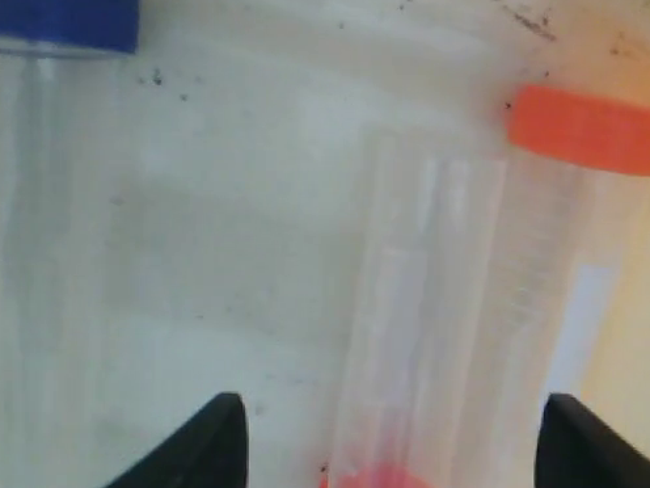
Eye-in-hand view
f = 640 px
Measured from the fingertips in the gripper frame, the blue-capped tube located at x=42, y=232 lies 3 in to the left, 1 in up and 1 in forward.
